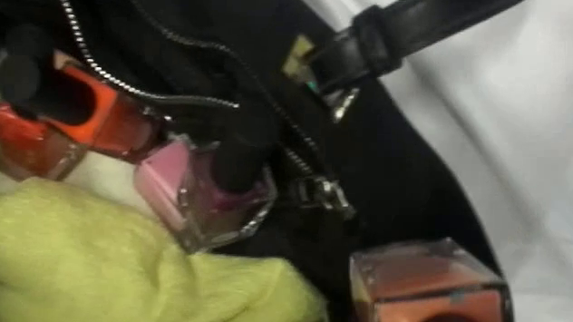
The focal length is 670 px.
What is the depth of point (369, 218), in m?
0.23
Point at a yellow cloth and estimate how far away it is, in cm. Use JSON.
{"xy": [122, 317], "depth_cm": 27.0}
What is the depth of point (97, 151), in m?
0.27
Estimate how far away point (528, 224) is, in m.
0.28
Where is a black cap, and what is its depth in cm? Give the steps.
Position in the image: (247, 145)
Edges: (222, 139), (267, 161)
Span in pixels = √((267 − 222)² + (161 − 139)²) = 50 px
Actual span ≈ 1.8 cm
Depth = focal length × actual span ÷ span in pixels = 670 × 1.8 ÷ 50 = 24.1 cm
